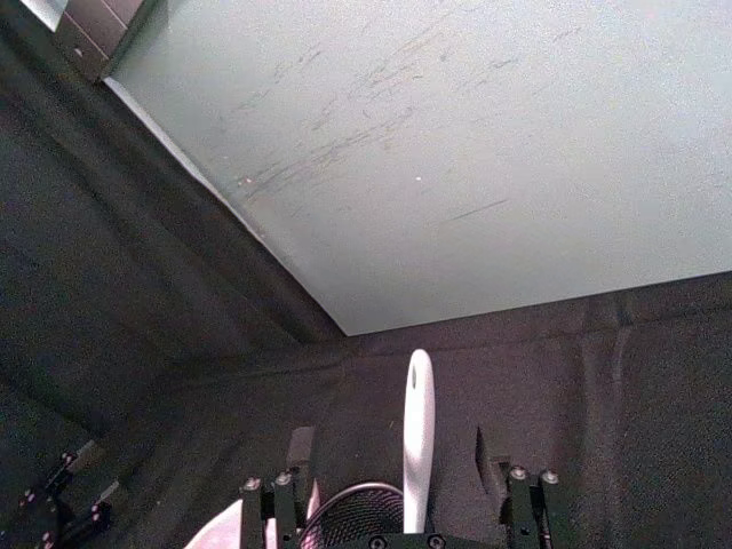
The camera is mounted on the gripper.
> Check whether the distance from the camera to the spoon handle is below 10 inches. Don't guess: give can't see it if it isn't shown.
yes
